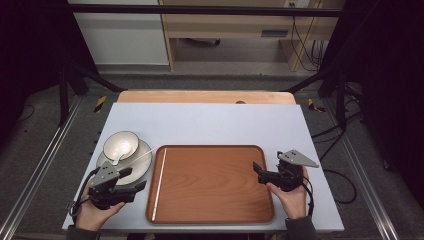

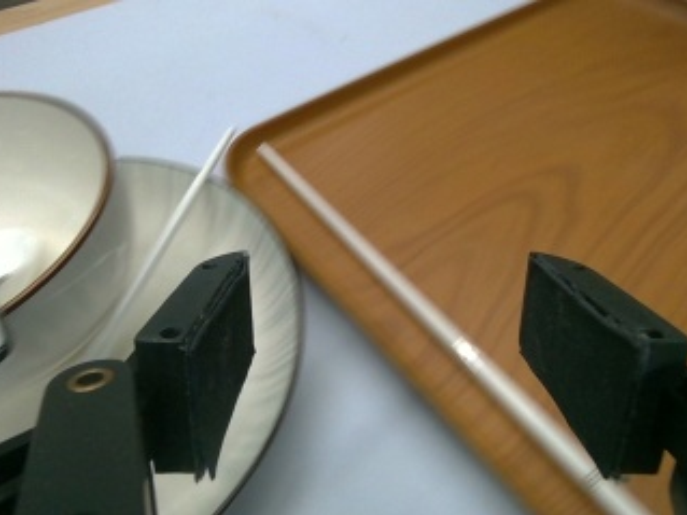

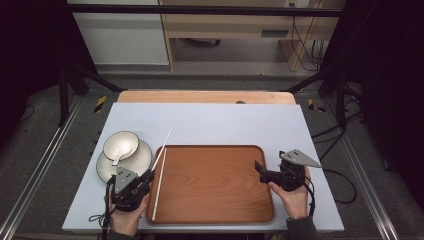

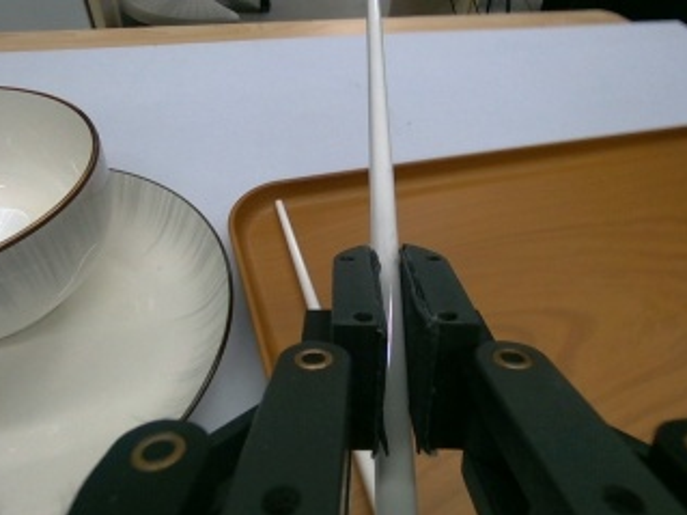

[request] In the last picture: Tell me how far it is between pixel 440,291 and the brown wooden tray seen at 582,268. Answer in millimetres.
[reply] Somewhere around 198 millimetres.
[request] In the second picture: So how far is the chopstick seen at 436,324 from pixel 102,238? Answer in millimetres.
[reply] Around 126 millimetres, point to point.
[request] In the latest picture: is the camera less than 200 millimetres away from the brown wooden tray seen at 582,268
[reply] No.
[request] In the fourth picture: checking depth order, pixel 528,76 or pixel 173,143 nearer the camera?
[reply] Pixel 173,143 is closer to the camera.
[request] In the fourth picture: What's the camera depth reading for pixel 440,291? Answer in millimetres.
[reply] It's 84 millimetres away.
